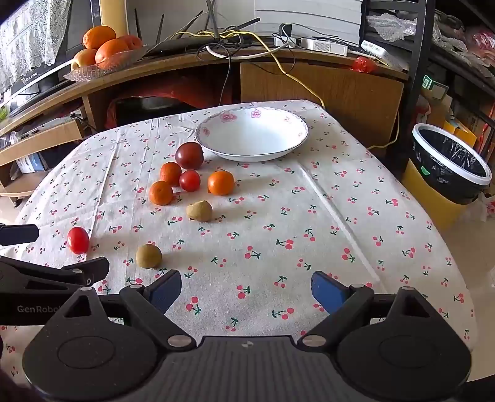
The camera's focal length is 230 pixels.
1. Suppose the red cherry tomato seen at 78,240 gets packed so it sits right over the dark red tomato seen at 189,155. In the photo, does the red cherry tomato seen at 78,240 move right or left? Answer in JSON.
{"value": "right"}
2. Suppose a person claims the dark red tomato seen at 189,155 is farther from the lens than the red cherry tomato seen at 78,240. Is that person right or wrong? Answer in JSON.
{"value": "right"}
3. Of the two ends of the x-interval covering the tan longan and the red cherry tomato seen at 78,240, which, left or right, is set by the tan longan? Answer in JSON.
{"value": "right"}
